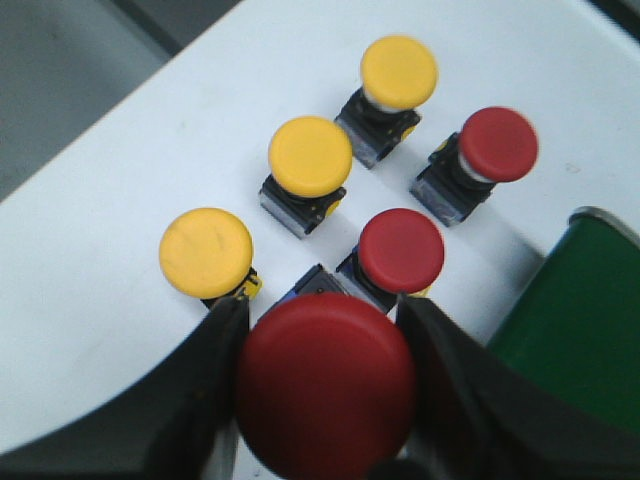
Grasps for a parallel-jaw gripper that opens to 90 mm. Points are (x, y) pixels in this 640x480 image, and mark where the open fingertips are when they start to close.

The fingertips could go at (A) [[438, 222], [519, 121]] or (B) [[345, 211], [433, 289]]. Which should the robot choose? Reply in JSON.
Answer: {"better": "A", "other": "misses"}

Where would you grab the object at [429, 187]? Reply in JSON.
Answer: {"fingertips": [[435, 124], [516, 207]]}

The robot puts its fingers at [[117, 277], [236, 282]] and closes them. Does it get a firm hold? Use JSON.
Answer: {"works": false, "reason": "finger_hits_object"}

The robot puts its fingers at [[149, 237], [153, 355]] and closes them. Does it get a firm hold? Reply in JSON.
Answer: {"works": false, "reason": "slips"}

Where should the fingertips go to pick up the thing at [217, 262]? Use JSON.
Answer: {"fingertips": [[148, 292], [271, 238]]}

